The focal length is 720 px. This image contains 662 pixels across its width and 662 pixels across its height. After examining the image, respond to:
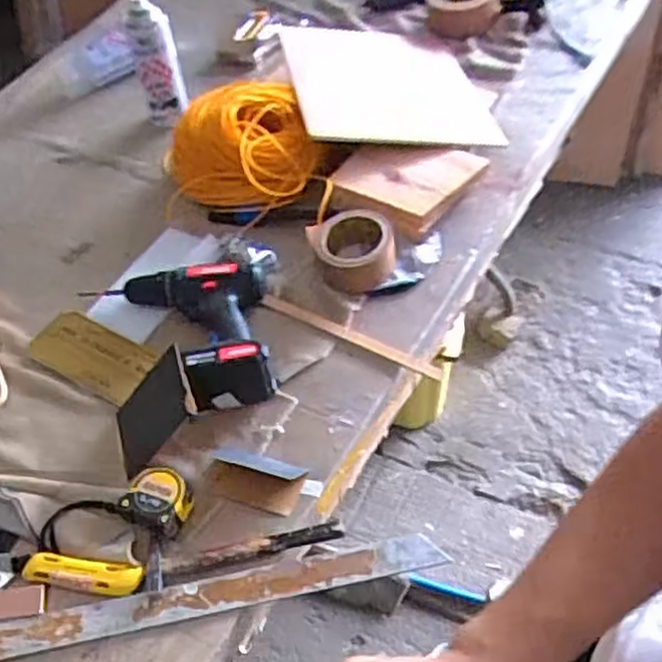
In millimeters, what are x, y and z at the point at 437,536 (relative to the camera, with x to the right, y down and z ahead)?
(233, 452, 1541)

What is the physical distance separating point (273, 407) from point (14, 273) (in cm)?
47.3

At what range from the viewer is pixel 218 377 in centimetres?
81.9

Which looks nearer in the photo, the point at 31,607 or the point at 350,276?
the point at 31,607

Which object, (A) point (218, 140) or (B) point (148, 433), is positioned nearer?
(B) point (148, 433)

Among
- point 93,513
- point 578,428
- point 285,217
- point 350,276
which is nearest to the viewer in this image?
point 93,513

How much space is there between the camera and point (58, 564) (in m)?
0.71

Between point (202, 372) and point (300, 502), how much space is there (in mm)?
182

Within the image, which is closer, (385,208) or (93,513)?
(93,513)

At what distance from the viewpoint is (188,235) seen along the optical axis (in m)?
1.01

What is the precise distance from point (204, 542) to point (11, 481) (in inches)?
9.01

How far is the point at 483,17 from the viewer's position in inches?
53.79

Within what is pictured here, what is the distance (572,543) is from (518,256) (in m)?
1.72

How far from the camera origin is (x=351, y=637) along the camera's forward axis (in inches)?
54.82

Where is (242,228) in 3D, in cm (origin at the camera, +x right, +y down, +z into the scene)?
(-12.4, -13.5, 103.8)

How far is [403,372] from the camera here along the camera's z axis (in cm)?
87.8

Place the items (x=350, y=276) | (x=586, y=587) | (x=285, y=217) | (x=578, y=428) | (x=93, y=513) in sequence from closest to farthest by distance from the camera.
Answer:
(x=586, y=587) → (x=93, y=513) → (x=350, y=276) → (x=285, y=217) → (x=578, y=428)

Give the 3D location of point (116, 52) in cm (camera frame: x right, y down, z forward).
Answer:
(-35.9, -44.9, 129.1)

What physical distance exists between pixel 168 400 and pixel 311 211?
14.28 inches

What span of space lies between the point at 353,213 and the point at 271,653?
0.89 m

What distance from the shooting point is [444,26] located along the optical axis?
1.40 m

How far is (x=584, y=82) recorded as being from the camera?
49.42 inches

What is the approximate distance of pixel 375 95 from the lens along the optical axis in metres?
1.48
